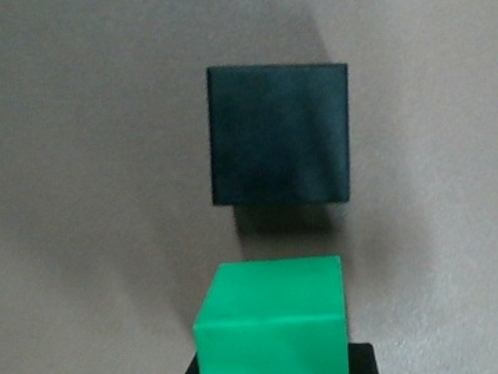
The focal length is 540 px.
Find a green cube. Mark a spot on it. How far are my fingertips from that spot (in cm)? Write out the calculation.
Where the fingertips would meet: at (286, 370), depth ≈ 16.4 cm
Green cube: at (270, 324), depth ≈ 11.7 cm
Forward = object depth − fingertip depth = 11.7 − 16.4 = -4.7 cm
Right of the fingertips ≈ 0.0 cm
Down from the fingertips ≈ -2.7 cm
Distance = √(forward² + right² + down²) = √((-4.7)² + 0.0² + (-2.7)²) = 5.4 cm
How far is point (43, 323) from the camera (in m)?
0.168
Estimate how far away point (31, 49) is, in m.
0.159
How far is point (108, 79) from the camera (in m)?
0.161
